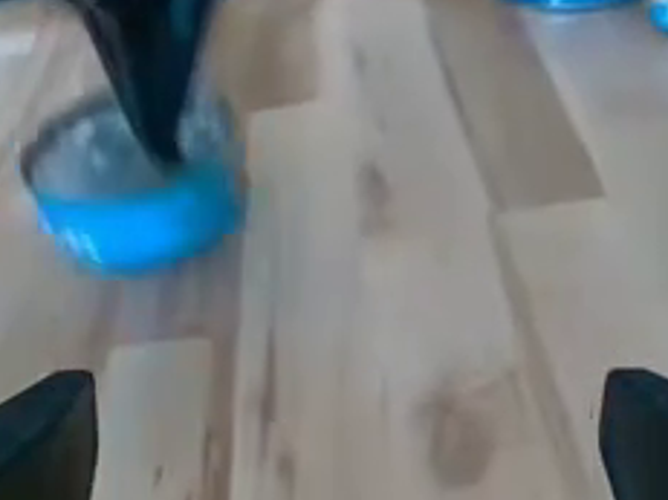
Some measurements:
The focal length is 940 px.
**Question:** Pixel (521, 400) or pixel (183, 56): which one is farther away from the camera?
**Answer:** Of pixel (521, 400) and pixel (183, 56), the camera is farther from pixel (183, 56).

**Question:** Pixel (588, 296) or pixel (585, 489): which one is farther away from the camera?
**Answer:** Of pixel (588, 296) and pixel (585, 489), the camera is farther from pixel (588, 296).

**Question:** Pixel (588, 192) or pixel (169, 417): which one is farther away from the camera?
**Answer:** Of pixel (588, 192) and pixel (169, 417), the camera is farther from pixel (588, 192).

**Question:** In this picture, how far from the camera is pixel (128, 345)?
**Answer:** Pixel (128, 345) is at a depth of 31.5 cm.

